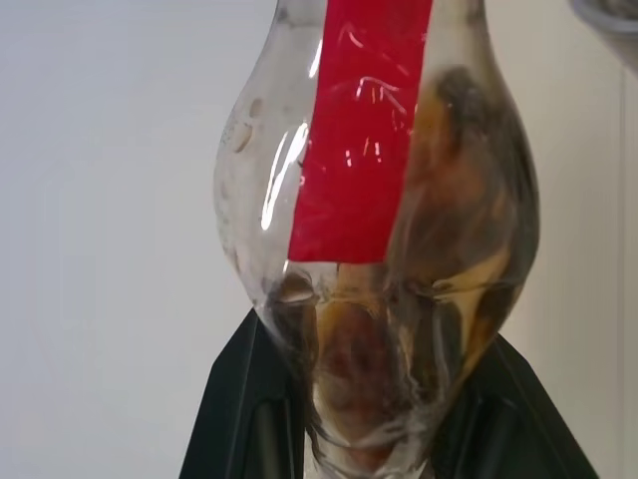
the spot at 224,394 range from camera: 6.6 cm
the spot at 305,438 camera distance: 7.5 cm
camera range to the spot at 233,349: 7.2 cm
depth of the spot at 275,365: 6.7 cm
